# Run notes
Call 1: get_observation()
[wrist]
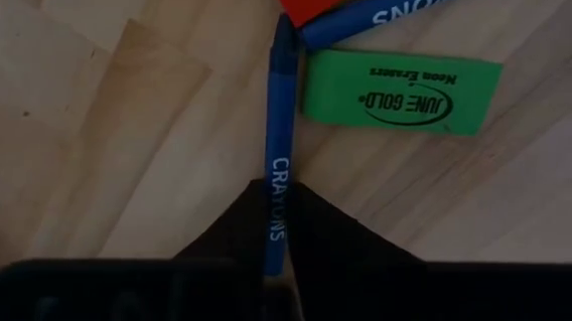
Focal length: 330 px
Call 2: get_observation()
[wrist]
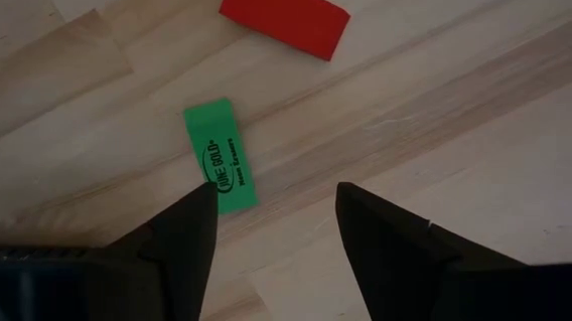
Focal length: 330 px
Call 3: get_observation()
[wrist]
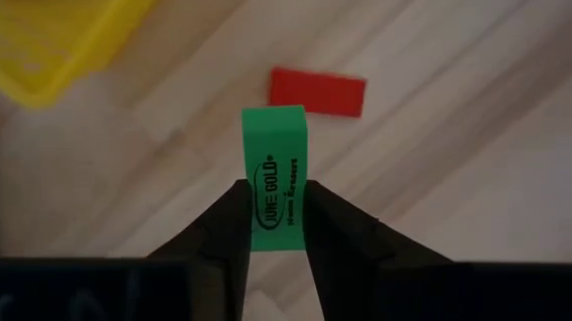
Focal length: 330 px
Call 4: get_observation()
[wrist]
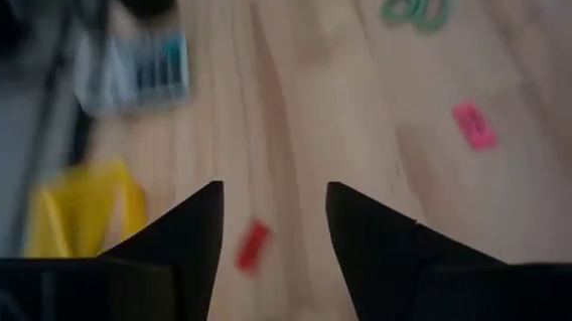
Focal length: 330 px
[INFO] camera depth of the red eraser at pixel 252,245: 334 mm.
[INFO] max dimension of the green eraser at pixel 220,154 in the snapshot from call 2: 50 mm.
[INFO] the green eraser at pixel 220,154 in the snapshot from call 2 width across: 20 mm.
